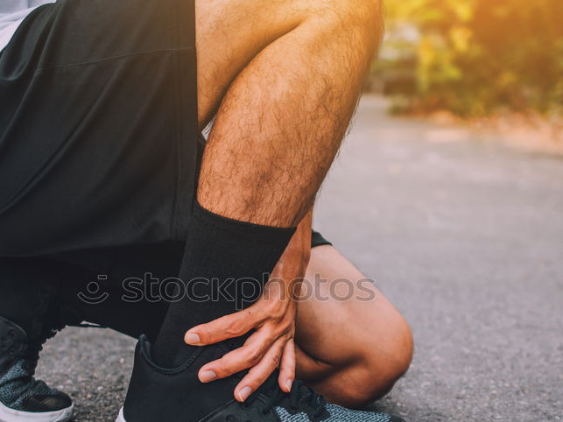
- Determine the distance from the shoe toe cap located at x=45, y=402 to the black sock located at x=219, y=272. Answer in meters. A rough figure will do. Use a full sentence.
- Taking depth into account, the shoe toe cap located at x=45, y=402 and the black sock located at x=219, y=272 are 0.26 meters apart.
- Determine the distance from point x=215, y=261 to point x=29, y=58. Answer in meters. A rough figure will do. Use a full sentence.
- Taking depth into account, point x=215, y=261 and point x=29, y=58 are 0.25 meters apart.
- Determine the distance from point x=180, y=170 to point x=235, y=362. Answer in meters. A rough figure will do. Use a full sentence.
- Taking depth into account, point x=180, y=170 and point x=235, y=362 are 0.19 meters apart.
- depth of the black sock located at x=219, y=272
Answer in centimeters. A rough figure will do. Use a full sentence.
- Seen from the camera, the black sock located at x=219, y=272 lies at a depth of 111 centimeters.
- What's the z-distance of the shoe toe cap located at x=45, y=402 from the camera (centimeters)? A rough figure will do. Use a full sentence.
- The shoe toe cap located at x=45, y=402 sits 123 centimeters from the camera.
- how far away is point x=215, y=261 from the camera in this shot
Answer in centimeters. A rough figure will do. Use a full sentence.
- Point x=215, y=261 has a depth from the camera of 110 centimeters.
